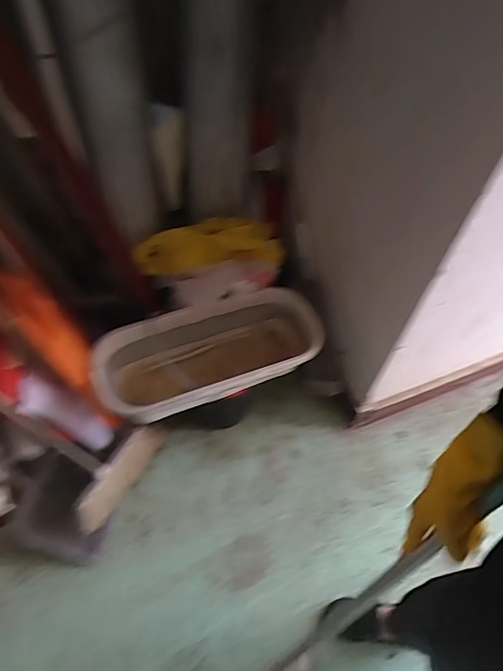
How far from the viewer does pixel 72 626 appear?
3.293ft

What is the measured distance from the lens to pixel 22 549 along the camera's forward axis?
3.562 feet

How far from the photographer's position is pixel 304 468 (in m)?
1.307

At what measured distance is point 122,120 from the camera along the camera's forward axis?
1052 mm

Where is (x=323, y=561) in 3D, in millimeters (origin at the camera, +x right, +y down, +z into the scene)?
(184, 573, 1146)

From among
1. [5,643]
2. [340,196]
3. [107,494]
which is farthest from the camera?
[340,196]

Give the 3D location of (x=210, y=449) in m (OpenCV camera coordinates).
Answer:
(-0.120, 0.333, 1.324)

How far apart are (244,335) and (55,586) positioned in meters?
0.763

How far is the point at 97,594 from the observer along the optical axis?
1.049 metres

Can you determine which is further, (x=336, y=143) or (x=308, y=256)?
(x=308, y=256)

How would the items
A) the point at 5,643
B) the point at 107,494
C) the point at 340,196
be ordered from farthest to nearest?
the point at 340,196
the point at 107,494
the point at 5,643

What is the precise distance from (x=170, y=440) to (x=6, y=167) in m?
0.799

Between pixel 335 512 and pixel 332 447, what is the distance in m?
0.192

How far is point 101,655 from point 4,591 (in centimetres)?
27.6

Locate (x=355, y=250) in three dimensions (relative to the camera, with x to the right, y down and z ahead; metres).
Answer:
(0.332, -0.272, 1.436)

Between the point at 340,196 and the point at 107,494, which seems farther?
the point at 340,196

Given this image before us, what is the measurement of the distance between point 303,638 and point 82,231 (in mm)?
1095

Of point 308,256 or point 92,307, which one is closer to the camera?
point 92,307

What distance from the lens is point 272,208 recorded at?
4.813 ft

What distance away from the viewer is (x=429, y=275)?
145.5 cm

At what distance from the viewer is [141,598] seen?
1.058 metres

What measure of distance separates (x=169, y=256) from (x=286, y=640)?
983 mm

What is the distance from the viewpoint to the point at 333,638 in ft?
3.343
